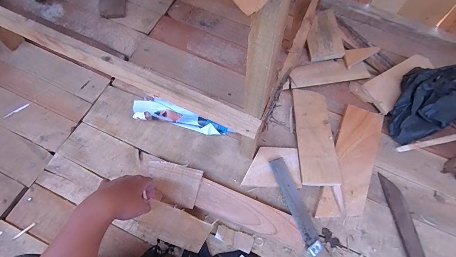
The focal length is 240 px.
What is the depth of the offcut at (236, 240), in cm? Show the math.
Edges: (216, 231), (252, 245)
Physical size ≈ 8.2 cm
Size in pixels = √((252 − 216)² + (245 − 231)²) = 39 px
Depth = focal length × physical size ÷ size in pixels = 240 × 8.2 ÷ 39 = 50.5 cm
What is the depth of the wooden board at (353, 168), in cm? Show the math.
Edges: (367, 110), (336, 216)
Physical size ≈ 26.3 cm
Size in pixels = √((367 − 336)² + (216 − 110)²) = 110 px
Depth = focal length × physical size ÷ size in pixels = 240 × 26.3 ÷ 110 = 57.4 cm
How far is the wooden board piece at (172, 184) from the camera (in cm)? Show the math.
Edges: (147, 169), (200, 183)
Physical size ≈ 11.7 cm
Size in pixels = √((200 − 147)² + (183 − 169)²) = 55 px
Depth = focal length × physical size ÷ size in pixels = 240 × 11.7 ÷ 55 = 51.1 cm
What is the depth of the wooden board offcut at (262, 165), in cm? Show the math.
Edges: (240, 183), (301, 185)
Physical size ≈ 14.5 cm
Size in pixels = √((301 − 240)² + (185 − 183)²) = 61 px
Depth = focal length × physical size ÷ size in pixels = 240 × 14.5 ÷ 61 = 57.0 cm
